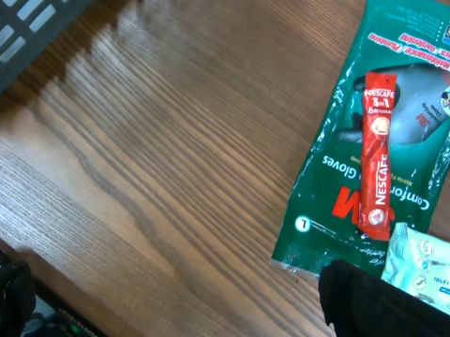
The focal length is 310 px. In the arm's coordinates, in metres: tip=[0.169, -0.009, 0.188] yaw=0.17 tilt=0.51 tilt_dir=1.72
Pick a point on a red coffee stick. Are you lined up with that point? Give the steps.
Red coffee stick: pixel (380, 93)
Going straight down, the gripper lands at: (178, 215)
Error right in the picture ≈ 0.187 m
Error up in the picture ≈ 0.118 m
Picture right, in the arm's axes = (cos(yaw), sin(yaw)) = (cos(0.17), sin(0.17)) = (0.986, 0.169)
Picture up, in the arm's axes = (-sin(yaw), cos(yaw)) = (-0.169, 0.986)
Move = error right · picture right + error up · picture up = 0.187 · (0.986, 0.169) + 0.118 · (-0.169, 0.986) = (0.164, 0.148) m
Goal = tip + move = (0.169, -0.009) + (0.164, 0.148) = (0.333, 0.139) m
Distance to move = √(0.164² + 0.148²) = 0.221 m
Lined up (within 0.02 m)? 0.221 ≥ 0.02, so no
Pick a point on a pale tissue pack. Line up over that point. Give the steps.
Pale tissue pack: pixel (431, 267)
Going straight down, the gripper lands at: (178, 215)
Error right in the picture ≈ 0.223 m
Error up in the picture ≈ -0.040 m
Picture right, in the arm's axes = (cos(yaw), sin(yaw)) = (cos(0.17), sin(0.17)) = (0.986, 0.169)
Picture up, in the arm's axes = (-sin(yaw), cos(yaw)) = (-0.169, 0.986)
Move = error right · picture right + error up · picture up = 0.223 · (0.986, 0.169) + (-0.040) · (-0.169, 0.986) = (0.227, -0.002) m
Goal = tip + move = (0.169, -0.009) + (0.227, -0.002) = (0.396, -0.011) m
Distance to move = √(0.227² + (-0.002)²) = 0.227 m
Lined up before the move (within 0.02 m)? 0.227 ≥ 0.02, so no
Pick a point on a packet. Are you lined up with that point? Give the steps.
Packet: pixel (417, 40)
Going straight down, the gripper lands at: (178, 215)
Error right in the picture ≈ 0.226 m
Error up in the picture ≈ 0.170 m
Picture right, in the arm's axes = (cos(yaw), sin(yaw)) = (cos(0.17), sin(0.17)) = (0.986, 0.169)
Picture up, in the arm's axes = (-sin(yaw), cos(yaw)) = (-0.169, 0.986)
Move = error right · picture right + error up · picture up = 0.226 · (0.986, 0.169) + 0.170 · (-0.169, 0.986) = (0.194, 0.206) m
Goal = tip + move = (0.169, -0.009) + (0.194, 0.206) = (0.363, 0.197) m
Distance to move = √(0.194² + 0.206²) = 0.283 m
Lined up (within 0.02 m)? 0.283 ≥ 0.02, so no
